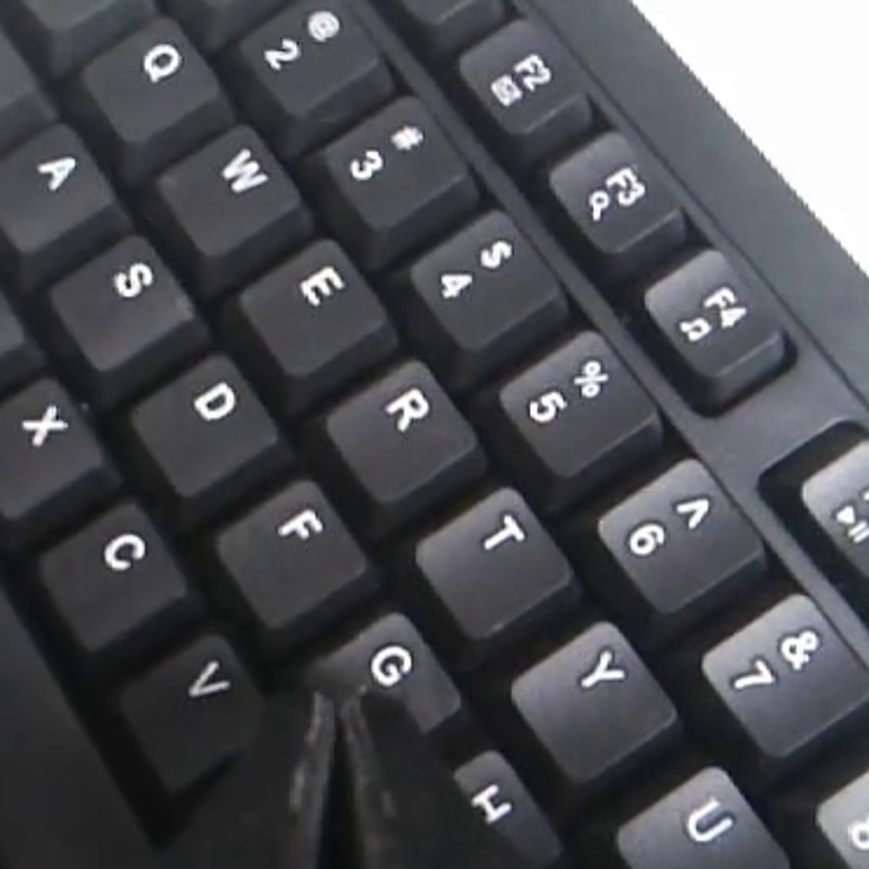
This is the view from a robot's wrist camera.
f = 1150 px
- How far apart are the jaw tips and the keyboard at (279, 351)? (in inches)
- 2.2in
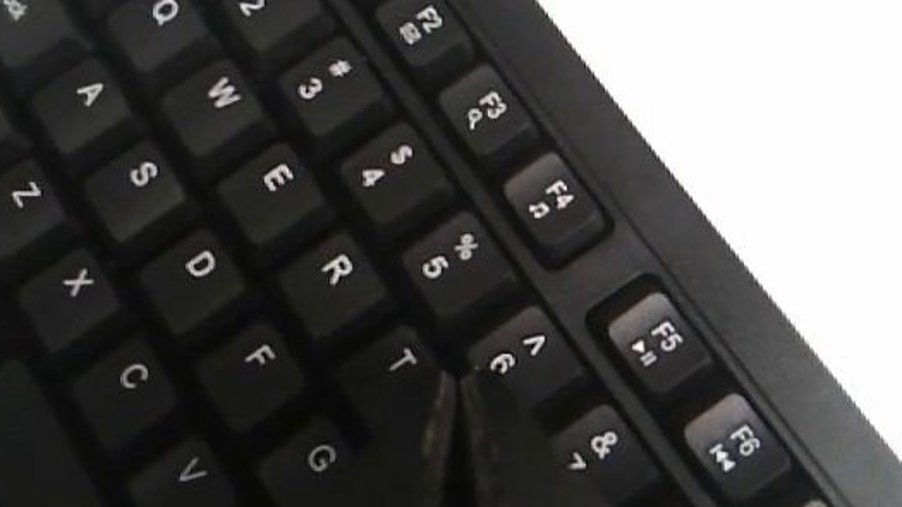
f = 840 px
- How far apart are the jaw tips and the keyboard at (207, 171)? (in inches)
- 2.7in
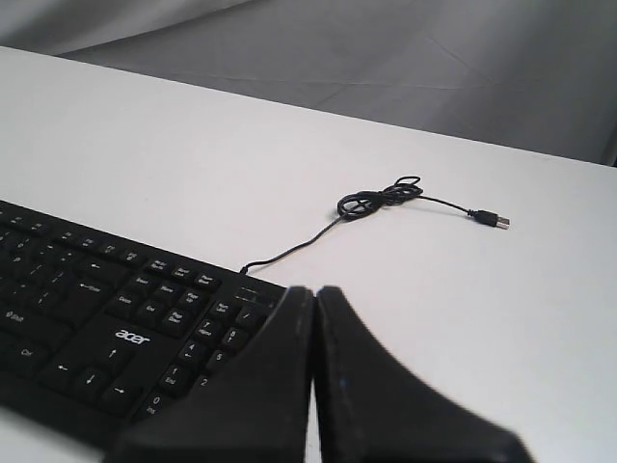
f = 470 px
- How far apart are the jaw tips and the keyboard at (106, 318)? (in inches)
- 9.2in
